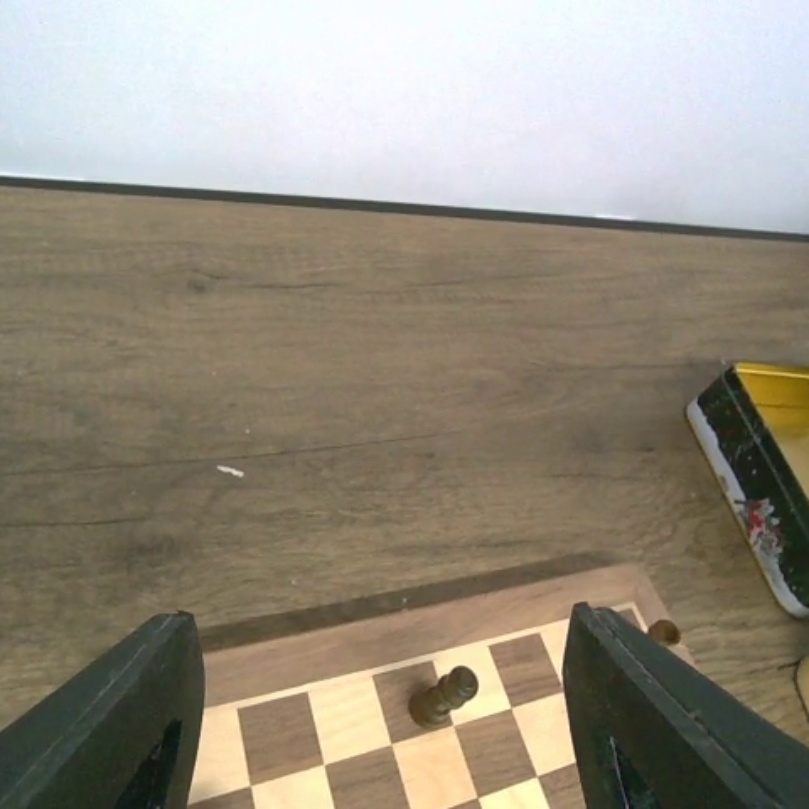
I need the offset from my fingertips to the dark brown pawn along my own left/right, up/down and forward/back axes. Right by 21 millimeters, then down by 159 millimeters, then forward by 128 millimeters.
Need the left-right offset of the board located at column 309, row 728 wrt the fingertips. Left by 31 millimeters.
how far in front of the tool tip is the board, along the approach 124 millimeters.
